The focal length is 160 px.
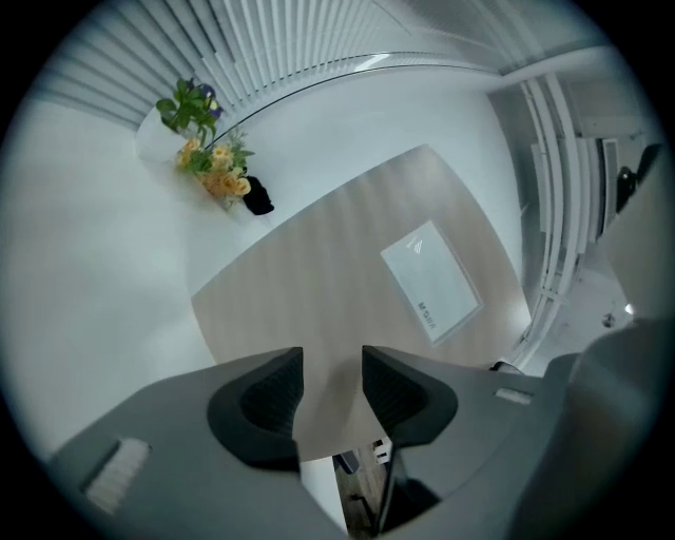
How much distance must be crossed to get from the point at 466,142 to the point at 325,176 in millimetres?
959

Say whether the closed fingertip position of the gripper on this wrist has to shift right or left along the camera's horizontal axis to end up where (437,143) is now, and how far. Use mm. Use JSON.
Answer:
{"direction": "right", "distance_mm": 539}

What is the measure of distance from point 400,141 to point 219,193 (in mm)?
811

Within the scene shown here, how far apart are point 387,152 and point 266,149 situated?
54.6 centimetres

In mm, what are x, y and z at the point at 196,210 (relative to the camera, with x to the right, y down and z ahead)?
(-267, -108, 231)

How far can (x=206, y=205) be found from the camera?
10.48 inches

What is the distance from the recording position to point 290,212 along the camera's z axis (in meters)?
0.67

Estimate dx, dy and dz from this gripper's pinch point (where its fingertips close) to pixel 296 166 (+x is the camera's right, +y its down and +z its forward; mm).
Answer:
(-188, -493, 497)

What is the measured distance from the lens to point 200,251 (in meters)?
0.20

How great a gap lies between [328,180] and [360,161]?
0.17 metres

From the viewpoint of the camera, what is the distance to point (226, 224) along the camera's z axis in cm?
32.0

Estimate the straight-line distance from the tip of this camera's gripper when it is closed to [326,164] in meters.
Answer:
0.73

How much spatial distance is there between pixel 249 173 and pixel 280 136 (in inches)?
8.19

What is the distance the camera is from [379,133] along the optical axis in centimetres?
60.9

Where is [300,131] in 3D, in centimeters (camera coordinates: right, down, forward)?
(-16.5, -58.3, 54.5)

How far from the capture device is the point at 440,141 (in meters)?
0.67

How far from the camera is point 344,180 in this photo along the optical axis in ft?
2.19

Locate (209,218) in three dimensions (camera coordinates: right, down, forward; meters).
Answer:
(-0.260, -0.099, 0.261)

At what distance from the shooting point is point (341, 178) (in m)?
0.66

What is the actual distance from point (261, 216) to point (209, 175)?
336mm

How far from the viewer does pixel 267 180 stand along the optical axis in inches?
23.80
